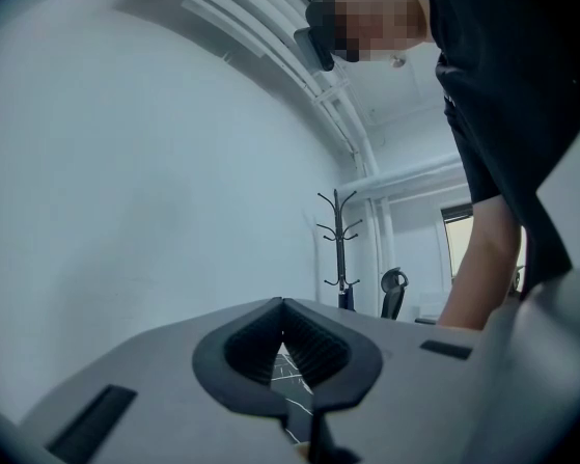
How far does point (219, 200) lie from the point of view of this shot (m)?
Answer:
Its depth is about 0.723 meters.
Work out which of point (261, 295) and point (326, 137) is closer to the camera.
Answer:
Point (261, 295) is closer.
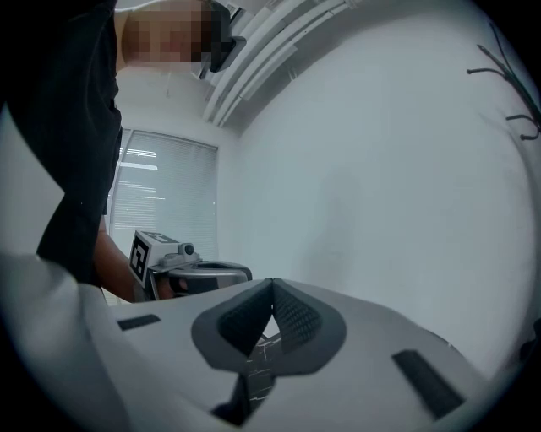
How far does point (183, 203) lie from the point of view of this shot (m)?
Answer:
Its depth is about 1.190 meters.
Work out which of point (243, 168) and point (275, 257) is closer to the camera.
Answer:
Point (275, 257) is closer.
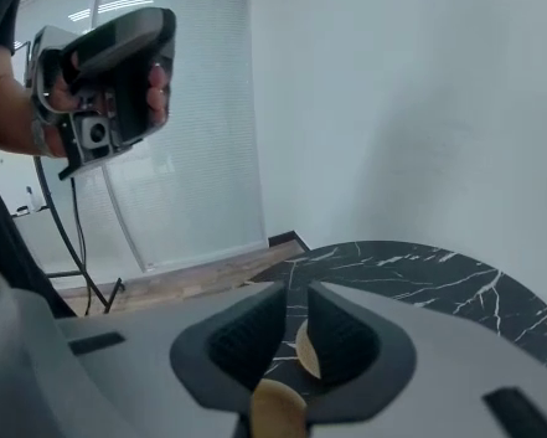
How far does point (223, 232) lie from the point of view of this shot (m)?
Answer:
Its depth is about 1.548 meters.
Work out which of point (418, 179) and point (212, 135) is closer to the camera.
Answer:
Point (418, 179) is closer.
